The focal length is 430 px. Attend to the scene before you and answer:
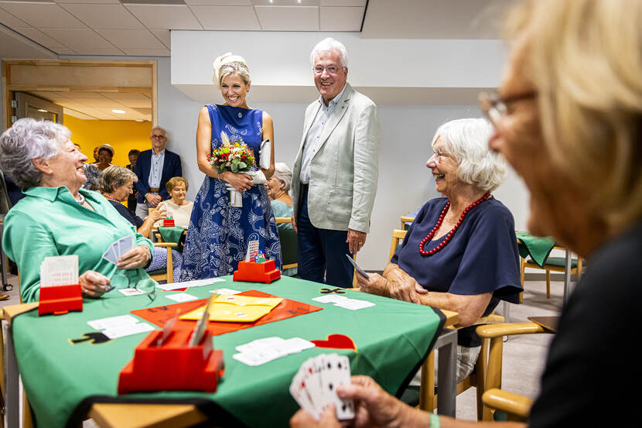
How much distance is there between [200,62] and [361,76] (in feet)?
6.59

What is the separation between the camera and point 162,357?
0.77 m

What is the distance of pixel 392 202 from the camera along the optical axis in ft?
20.7

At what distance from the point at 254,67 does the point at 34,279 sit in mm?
4370

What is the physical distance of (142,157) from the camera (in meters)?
6.06

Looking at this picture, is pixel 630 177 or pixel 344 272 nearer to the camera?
pixel 630 177

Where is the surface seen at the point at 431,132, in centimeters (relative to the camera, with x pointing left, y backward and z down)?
(-162, -625, -119)

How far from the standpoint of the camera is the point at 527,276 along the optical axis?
6039 millimetres

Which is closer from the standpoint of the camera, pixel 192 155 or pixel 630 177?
pixel 630 177

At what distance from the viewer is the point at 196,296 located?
4.75 feet

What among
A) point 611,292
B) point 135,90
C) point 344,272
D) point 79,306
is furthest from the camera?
point 135,90

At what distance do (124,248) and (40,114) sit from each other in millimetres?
7625

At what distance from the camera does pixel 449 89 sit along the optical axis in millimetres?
5312

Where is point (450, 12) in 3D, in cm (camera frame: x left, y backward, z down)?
(-135, -443, -209)

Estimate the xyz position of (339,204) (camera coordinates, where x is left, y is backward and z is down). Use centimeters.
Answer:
(-11, -260, -6)

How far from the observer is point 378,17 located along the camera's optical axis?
4570mm

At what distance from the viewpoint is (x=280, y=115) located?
20.4 ft

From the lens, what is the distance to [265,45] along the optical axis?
530 cm

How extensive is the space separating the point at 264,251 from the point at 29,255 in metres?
1.32

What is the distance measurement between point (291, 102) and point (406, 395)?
17.5ft

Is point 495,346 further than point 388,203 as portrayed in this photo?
No

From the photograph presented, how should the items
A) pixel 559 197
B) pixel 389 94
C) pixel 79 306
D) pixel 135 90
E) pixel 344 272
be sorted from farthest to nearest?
pixel 135 90 → pixel 389 94 → pixel 344 272 → pixel 79 306 → pixel 559 197

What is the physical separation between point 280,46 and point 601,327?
17.8ft
